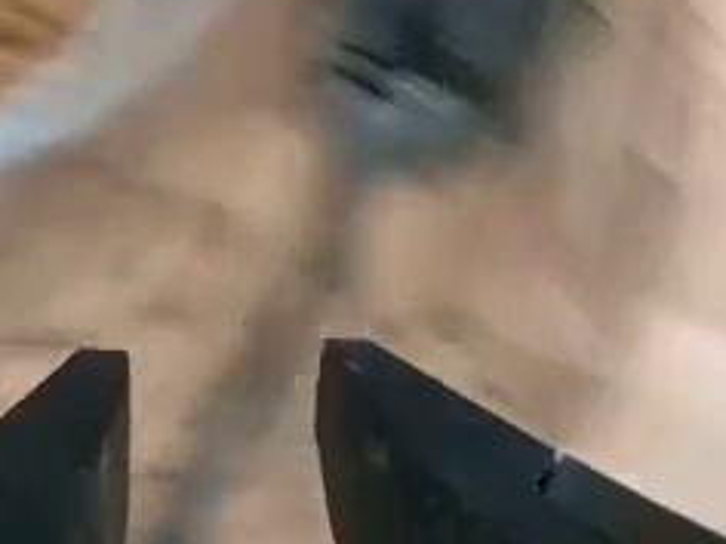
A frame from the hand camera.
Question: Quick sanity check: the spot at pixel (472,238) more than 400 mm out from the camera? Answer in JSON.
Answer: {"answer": false}

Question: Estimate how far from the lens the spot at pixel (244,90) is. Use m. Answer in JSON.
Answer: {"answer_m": 0.194}

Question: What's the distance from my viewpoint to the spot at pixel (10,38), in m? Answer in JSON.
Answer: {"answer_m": 0.190}

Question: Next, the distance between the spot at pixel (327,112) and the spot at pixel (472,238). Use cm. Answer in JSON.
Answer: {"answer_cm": 3.7}

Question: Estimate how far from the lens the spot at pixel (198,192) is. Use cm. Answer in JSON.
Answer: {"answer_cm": 19.5}

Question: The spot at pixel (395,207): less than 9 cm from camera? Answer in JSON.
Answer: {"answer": false}

